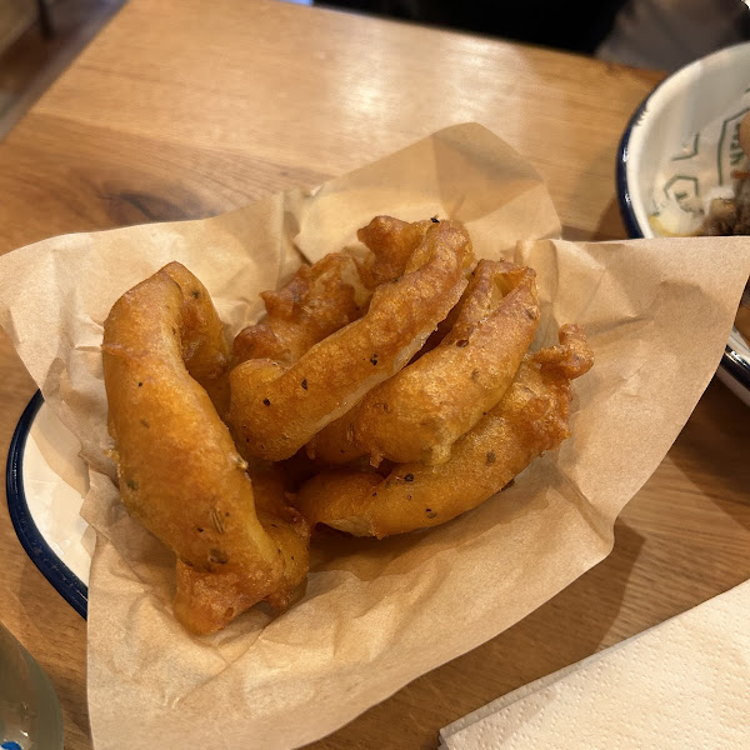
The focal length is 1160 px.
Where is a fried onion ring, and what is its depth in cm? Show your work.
Location: (193, 455)
Edge pixels: (138, 285), (243, 610)
Size in the image = sqrt((243 - 138)**2 + (610 - 285)**2) = 342 px
Actual size ~ 10.5 cm
Distance from the camera = focal length * actual size / size in the image = 1160 * 10.5 / 342 = 35.6 cm
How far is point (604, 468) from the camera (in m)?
0.388
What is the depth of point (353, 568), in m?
0.397
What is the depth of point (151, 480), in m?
0.352
